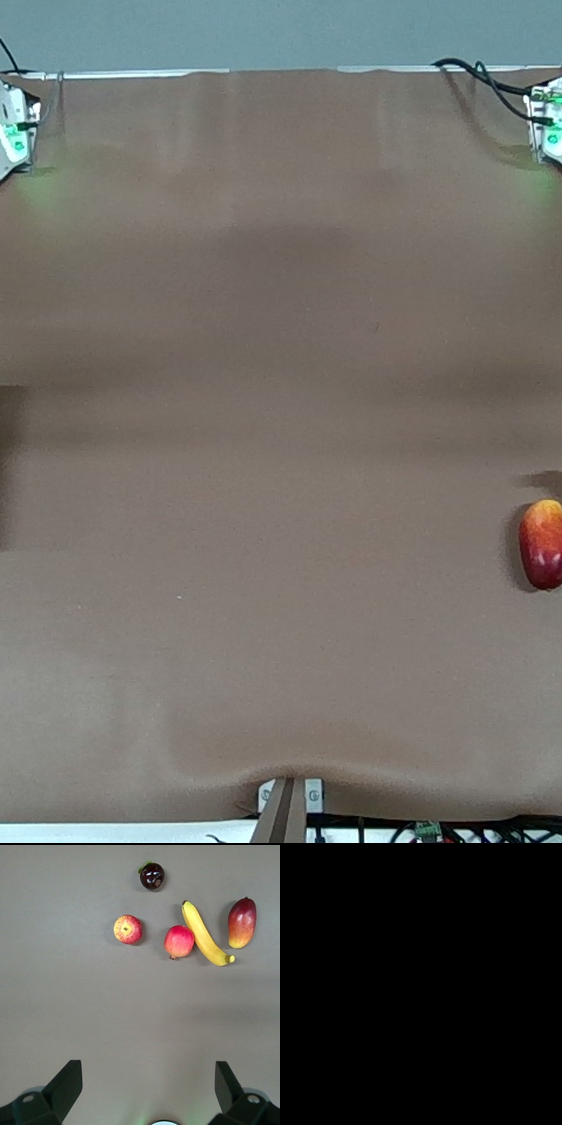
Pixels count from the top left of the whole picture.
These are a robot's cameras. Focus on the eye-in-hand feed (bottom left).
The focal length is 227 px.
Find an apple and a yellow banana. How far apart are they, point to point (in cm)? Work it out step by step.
Apple: at (128, 929), depth ≈ 55.1 cm
Yellow banana: at (206, 934), depth ≈ 57.1 cm
Offset across the image ≈ 19.3 cm
Depth offset = 57.1 - 55.1 = 2.0 cm
Straight-line distance = √(offset across the image² + depth offset²) = √(19.3² + 2.0²) = 19.4 cm
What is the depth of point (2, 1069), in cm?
70.6
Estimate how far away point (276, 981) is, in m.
0.619
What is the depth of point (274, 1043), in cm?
65.0
